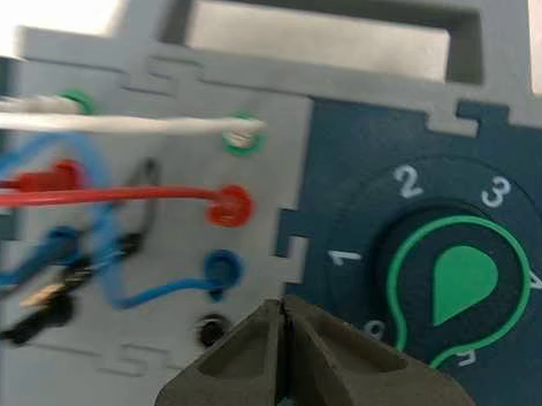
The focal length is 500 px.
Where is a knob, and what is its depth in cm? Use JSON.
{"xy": [455, 282], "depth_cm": 14.6}
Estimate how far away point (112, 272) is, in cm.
17.4
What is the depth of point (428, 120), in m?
0.159
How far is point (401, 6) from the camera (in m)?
0.157
